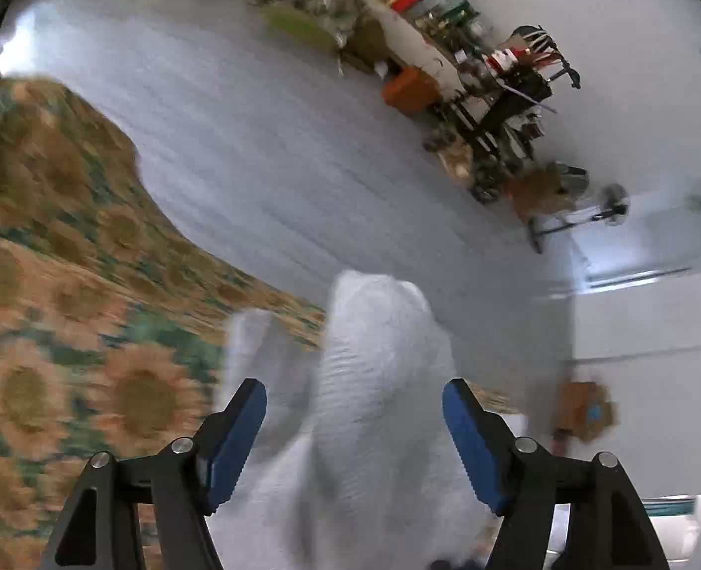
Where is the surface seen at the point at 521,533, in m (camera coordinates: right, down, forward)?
(0.037, 0.053, 0.042)

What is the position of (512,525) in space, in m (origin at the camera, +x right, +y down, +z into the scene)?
(0.036, 0.052, 0.044)

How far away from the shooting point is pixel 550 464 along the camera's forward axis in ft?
0.195

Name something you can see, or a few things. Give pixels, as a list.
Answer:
- garment [373,409]

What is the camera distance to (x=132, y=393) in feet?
0.508

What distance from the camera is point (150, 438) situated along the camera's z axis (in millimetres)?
153

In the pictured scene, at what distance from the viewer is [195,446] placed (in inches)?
2.78

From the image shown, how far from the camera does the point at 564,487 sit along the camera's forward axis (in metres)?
0.054

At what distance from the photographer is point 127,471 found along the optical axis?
0.187 feet

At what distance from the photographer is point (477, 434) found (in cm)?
8.0

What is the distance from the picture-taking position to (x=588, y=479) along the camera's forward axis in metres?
0.054
